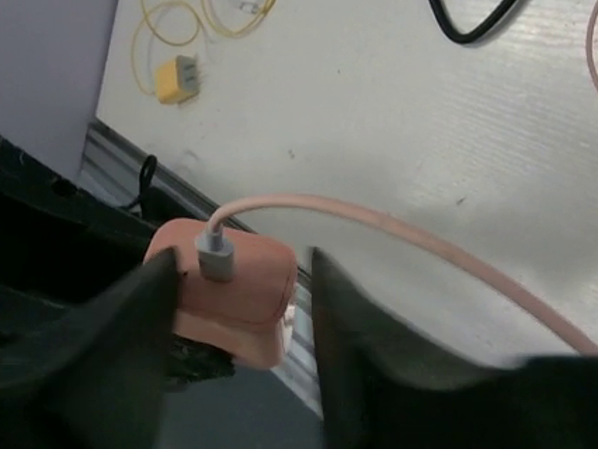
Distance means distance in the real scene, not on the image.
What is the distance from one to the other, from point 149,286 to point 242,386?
44.9cm

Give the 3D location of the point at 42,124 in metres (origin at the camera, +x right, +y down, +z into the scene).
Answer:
(-0.347, -0.136, 0.717)

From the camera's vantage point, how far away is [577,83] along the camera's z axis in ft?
1.062

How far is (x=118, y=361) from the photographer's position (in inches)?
3.40

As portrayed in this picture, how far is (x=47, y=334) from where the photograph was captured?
88 mm

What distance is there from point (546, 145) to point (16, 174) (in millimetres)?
291

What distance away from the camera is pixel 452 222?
382 millimetres

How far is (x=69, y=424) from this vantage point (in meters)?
0.065

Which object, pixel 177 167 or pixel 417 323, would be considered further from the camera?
pixel 177 167

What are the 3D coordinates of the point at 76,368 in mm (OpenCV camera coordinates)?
(-29, 19, 72)

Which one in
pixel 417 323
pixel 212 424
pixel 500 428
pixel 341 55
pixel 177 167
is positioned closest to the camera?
pixel 500 428

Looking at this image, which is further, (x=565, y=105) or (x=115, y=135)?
(x=115, y=135)

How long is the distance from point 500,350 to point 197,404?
13.54 inches

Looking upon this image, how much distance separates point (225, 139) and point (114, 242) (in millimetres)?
370

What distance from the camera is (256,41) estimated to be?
51.4 centimetres

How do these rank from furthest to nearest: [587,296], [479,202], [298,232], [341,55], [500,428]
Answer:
[298,232] > [341,55] > [479,202] > [587,296] > [500,428]

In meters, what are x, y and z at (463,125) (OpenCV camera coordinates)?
(0.110, -0.066, 0.373)

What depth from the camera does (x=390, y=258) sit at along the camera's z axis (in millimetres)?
417

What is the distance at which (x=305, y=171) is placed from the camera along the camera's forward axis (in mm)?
475

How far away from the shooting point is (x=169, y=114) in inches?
24.48

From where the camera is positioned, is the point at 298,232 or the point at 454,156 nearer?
the point at 454,156

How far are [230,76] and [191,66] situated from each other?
62mm

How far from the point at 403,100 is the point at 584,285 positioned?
171 mm
